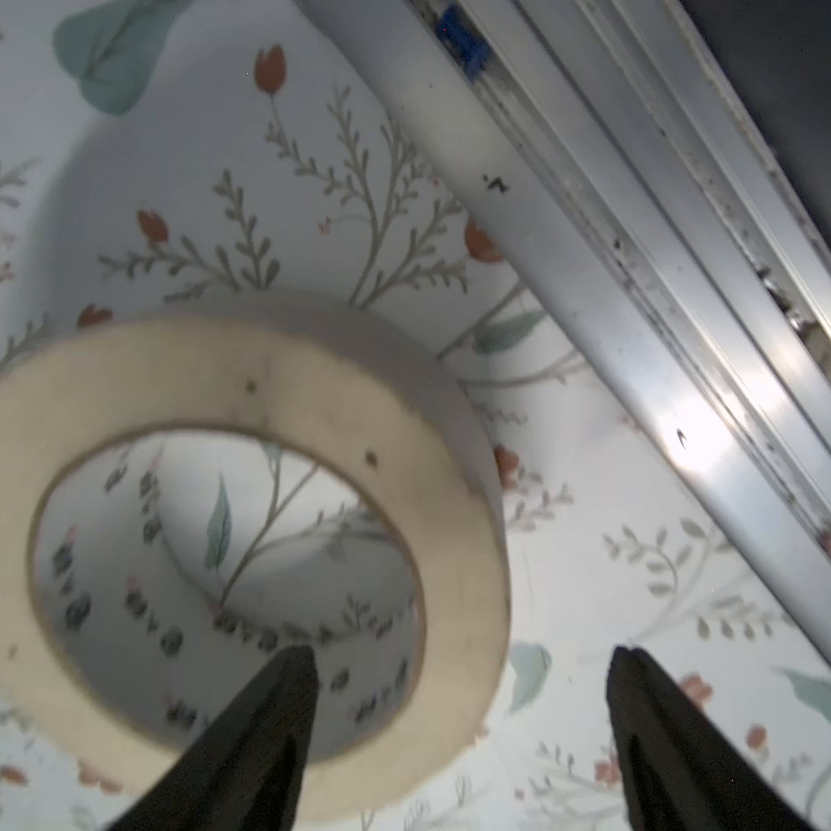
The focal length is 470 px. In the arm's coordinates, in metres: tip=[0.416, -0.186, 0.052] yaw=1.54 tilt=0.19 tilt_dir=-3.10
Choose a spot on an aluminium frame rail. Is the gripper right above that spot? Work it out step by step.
Aluminium frame rail: pixel (652, 323)
Spot straight below the gripper: (470, 657)
Error right in the image ≈ 0.052 m
Error up in the image ≈ 0.060 m
Image right, in the arm's axes = (cos(yaw), sin(yaw)) = (cos(1.54), sin(1.54)) = (0.031, 1.000)
Image up, in the arm's axes = (-sin(yaw), cos(yaw)) = (-1.000, 0.031)
Move = error right × image right + error up × image up = 0.052 × (0.031, 1.000) + 0.060 × (-1.000, 0.031) = (-0.058, 0.054) m
New position = tip + move = (0.416, -0.186) + (-0.058, 0.054) = (0.358, -0.132) m
Distance to move = √((-0.058)² + 0.054²) = 0.079 m
Lined up (within 0.02 m)? 0.079 ≥ 0.02, so no
